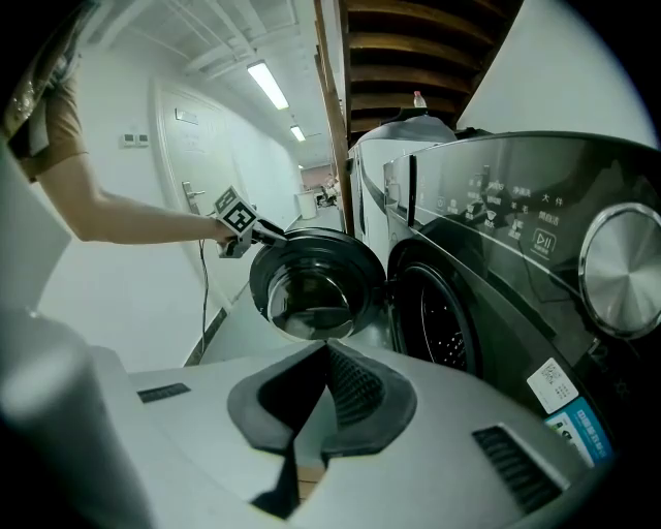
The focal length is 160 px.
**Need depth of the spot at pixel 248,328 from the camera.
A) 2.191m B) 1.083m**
B

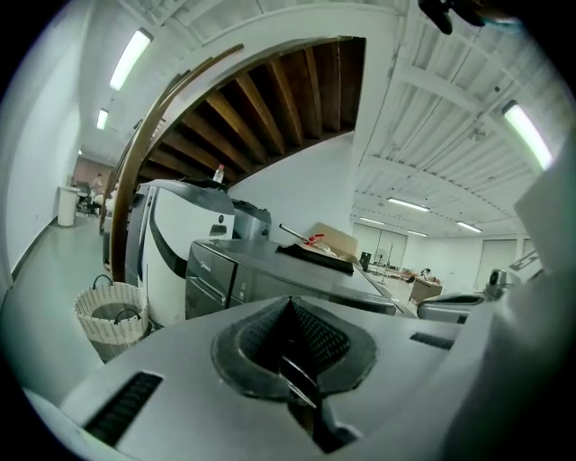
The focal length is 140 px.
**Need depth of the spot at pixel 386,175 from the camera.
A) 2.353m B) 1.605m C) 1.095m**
A

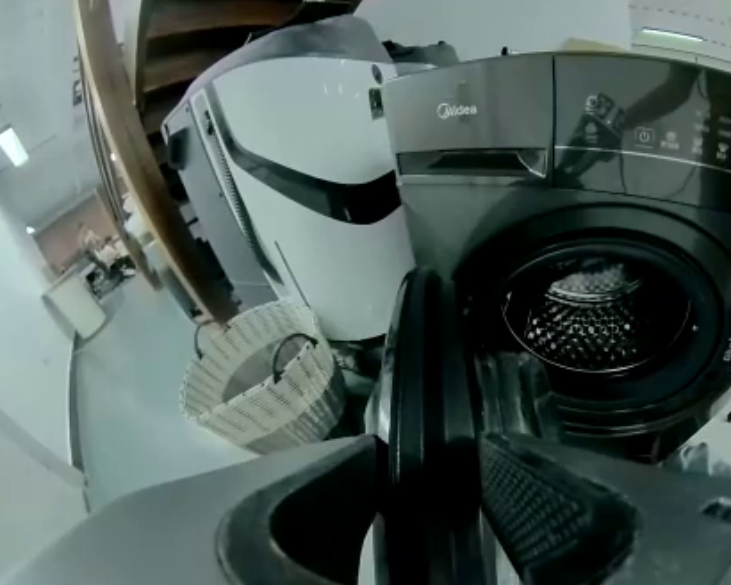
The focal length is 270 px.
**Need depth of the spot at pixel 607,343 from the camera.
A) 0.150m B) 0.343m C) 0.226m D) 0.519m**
D

